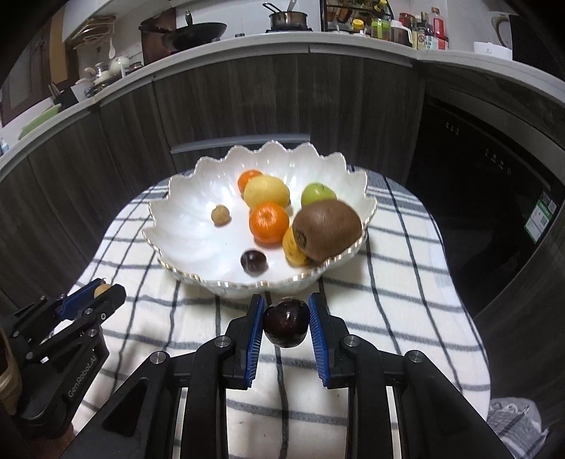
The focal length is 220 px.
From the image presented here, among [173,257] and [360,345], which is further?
[173,257]

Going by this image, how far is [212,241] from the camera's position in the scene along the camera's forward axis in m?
0.281

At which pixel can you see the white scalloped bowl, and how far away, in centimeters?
(184, 226), 28.3 centimeters

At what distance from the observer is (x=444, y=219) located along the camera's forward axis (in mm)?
527

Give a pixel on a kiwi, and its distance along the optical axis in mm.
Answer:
(327, 230), 177 mm

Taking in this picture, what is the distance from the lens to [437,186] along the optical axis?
55.2cm

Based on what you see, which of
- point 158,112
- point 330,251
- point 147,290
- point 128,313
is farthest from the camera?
point 158,112

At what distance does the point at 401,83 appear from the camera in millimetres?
520

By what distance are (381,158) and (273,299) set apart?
0.770 meters

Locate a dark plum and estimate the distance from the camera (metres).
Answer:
(285, 321), 0.102 metres

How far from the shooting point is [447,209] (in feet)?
1.666

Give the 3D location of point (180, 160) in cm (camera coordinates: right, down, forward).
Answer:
(-46.0, -36.0, 82.3)

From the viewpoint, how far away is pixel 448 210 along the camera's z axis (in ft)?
1.641

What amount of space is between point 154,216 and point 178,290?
0.100 meters

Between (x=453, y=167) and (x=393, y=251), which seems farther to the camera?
(x=453, y=167)

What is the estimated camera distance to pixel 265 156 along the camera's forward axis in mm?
354

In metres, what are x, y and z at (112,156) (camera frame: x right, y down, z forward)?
(-0.878, -0.440, 0.779)

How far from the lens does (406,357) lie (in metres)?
0.062

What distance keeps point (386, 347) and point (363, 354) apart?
144 mm

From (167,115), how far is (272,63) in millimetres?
455
